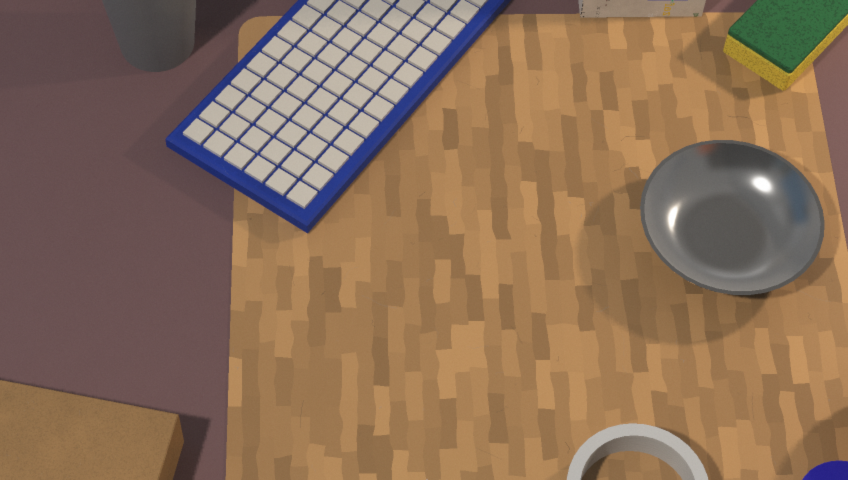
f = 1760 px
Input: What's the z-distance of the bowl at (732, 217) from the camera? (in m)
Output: about 1.28 m
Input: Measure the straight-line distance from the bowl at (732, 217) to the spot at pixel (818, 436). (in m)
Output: about 0.18 m
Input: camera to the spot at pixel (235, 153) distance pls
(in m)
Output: about 1.29 m
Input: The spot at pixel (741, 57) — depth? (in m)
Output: about 1.36 m
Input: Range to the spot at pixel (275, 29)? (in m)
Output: about 1.35 m
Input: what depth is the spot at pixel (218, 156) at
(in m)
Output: about 1.29 m
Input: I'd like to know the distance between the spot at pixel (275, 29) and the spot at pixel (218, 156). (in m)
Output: about 0.12 m
